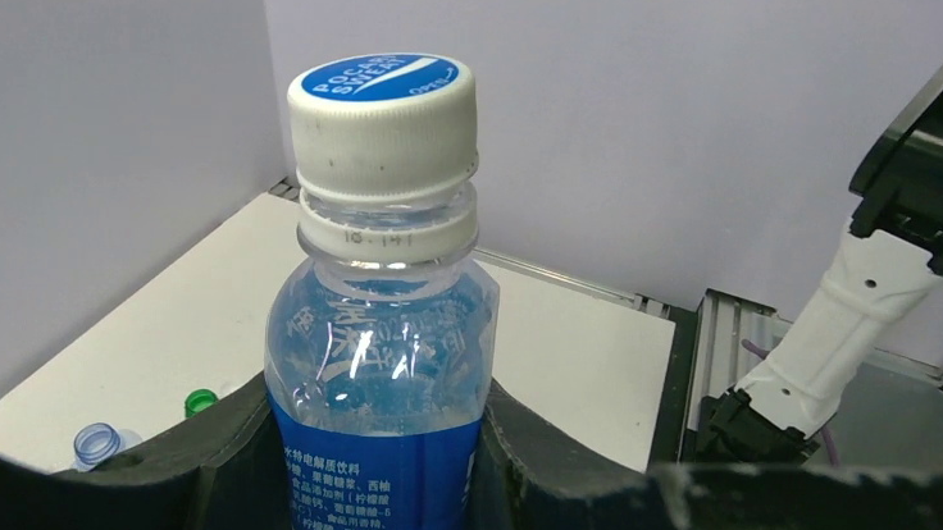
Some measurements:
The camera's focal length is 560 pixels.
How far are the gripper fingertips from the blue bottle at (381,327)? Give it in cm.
roughly 5.9 centimetres
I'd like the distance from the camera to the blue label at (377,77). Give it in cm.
roughly 8.3 centimetres
